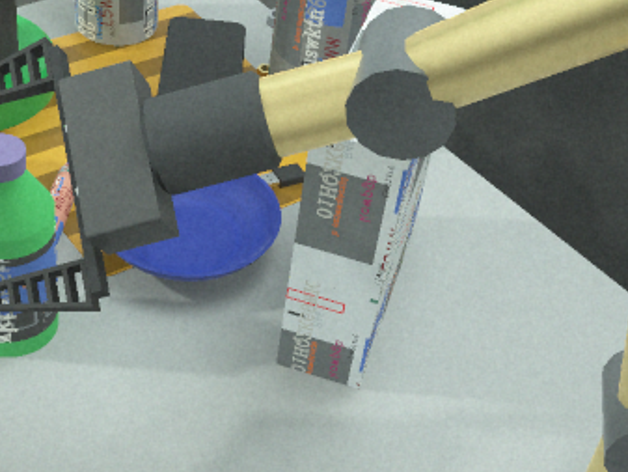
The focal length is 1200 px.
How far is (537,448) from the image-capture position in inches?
31.14

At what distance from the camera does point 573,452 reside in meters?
0.792

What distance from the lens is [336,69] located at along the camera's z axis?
1.912 ft

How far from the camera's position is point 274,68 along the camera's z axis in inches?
38.09

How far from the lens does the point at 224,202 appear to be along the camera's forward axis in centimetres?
91.7

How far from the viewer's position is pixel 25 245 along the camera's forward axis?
73.2cm

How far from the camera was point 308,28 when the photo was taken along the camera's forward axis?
91.7 centimetres

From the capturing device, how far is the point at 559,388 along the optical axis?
832 mm

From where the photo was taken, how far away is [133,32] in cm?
105.1
